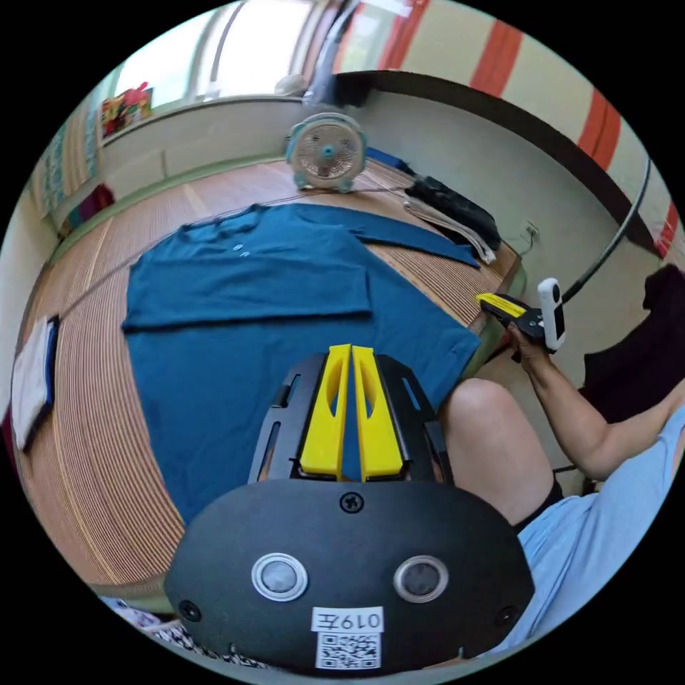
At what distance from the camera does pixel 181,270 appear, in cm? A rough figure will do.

34

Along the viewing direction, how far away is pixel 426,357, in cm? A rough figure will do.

37

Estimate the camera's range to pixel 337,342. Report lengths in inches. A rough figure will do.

14

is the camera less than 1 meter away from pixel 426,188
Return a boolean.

true

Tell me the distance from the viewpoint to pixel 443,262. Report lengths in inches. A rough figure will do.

22

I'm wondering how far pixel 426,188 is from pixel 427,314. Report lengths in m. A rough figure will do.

0.58

